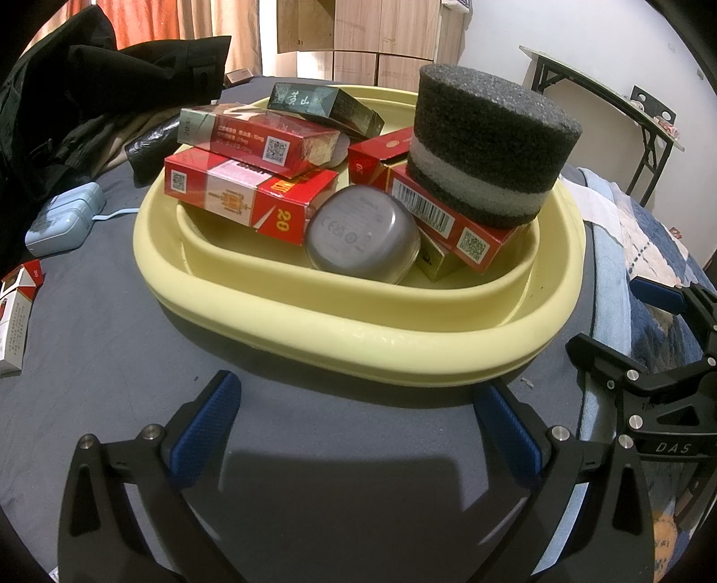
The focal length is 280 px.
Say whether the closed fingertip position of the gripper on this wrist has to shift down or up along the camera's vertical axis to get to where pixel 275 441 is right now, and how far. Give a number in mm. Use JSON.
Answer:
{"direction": "down", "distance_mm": 22}

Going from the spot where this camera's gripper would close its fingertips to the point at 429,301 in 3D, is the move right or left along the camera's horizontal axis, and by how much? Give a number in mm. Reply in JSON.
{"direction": "right", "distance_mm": 28}

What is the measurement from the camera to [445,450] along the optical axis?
9.3cm

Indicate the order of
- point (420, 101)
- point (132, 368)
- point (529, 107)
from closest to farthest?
point (529, 107)
point (420, 101)
point (132, 368)

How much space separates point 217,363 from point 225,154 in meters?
0.108

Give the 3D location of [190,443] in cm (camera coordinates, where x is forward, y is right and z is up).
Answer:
(6.6, -5.1, -4.6)

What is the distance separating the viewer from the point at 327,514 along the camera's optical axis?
0.258ft

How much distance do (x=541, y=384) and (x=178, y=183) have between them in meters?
0.213

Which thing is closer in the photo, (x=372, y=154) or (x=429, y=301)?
(x=429, y=301)

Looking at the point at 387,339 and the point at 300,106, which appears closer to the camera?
the point at 387,339

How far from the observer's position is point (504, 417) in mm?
81

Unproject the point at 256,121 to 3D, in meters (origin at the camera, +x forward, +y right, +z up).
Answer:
(0.110, -0.047, 0.086)

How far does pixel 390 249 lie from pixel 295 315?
46mm

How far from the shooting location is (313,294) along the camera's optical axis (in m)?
0.103

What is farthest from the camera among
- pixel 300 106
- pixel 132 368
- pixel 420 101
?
pixel 300 106

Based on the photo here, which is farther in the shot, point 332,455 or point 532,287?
point 532,287

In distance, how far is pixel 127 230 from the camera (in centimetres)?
16.1

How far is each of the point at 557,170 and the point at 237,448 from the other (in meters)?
0.163

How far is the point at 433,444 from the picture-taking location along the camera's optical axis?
3.73 inches

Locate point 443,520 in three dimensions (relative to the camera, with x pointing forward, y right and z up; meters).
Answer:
(0.076, 0.035, -0.087)

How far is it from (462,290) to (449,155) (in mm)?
50

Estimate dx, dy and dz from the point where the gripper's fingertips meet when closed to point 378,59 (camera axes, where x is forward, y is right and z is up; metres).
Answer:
(1.027, 0.151, 1.412)

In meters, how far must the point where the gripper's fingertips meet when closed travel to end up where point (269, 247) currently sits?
0.078

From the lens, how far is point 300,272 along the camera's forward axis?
0.328 feet

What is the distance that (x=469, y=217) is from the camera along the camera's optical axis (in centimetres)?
9.8

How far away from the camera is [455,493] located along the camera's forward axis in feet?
0.271
